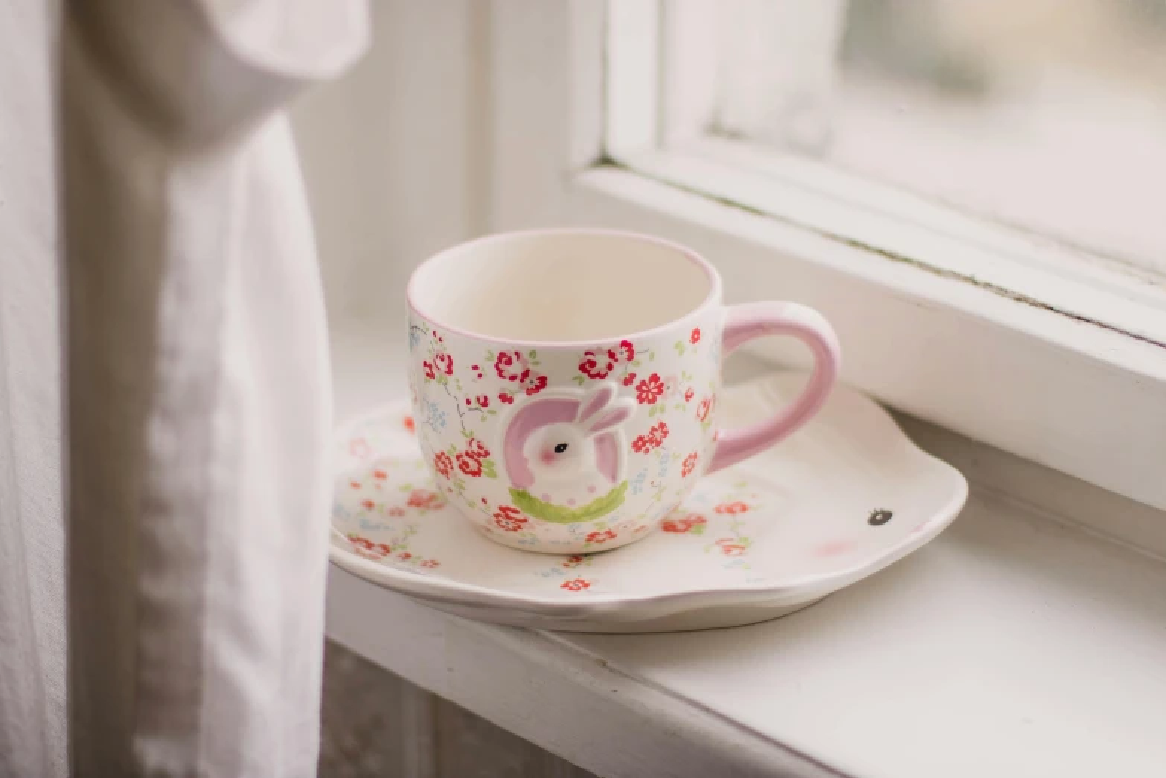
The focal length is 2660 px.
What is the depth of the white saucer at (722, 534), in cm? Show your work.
Edge pixels: (329, 522), (967, 502)
Real size ≈ 20.6 cm
Apparent size = √((967 - 329)² + (522 - 502)²) = 638 px
Distance = focal length × real size / apparent size = 2660 × 20.6 / 638 = 85.9 cm
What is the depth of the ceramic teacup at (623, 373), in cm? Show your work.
Edge pixels: (410, 375), (837, 375)
Real size ≈ 13.2 cm
Apparent size = 837 - 410 = 427 px
Distance = focal length × real size / apparent size = 2660 × 13.2 / 427 = 82.2 cm
